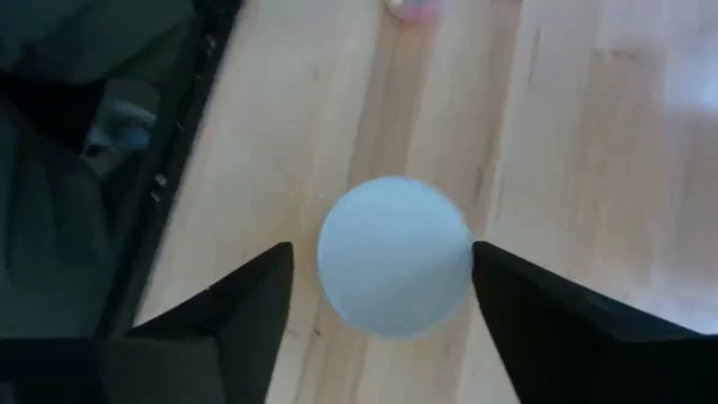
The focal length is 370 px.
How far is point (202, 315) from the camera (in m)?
0.06
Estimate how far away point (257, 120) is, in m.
0.17
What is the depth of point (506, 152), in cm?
17.8
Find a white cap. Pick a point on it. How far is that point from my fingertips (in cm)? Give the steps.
Where the fingertips would meet: at (392, 266), depth ≈ 10.9 cm
White cap: at (395, 269), depth ≈ 10.0 cm
Forward = object depth − fingertip depth = 10.0 − 10.9 = -0.9 cm
Right of the fingertips ≈ 0.0 cm
Down from the fingertips ≈ -0.1 cm
Total distance = √(forward² + right² + down²) = √((-0.9)² + 0.0² + (-0.1)²) = 0.9 cm
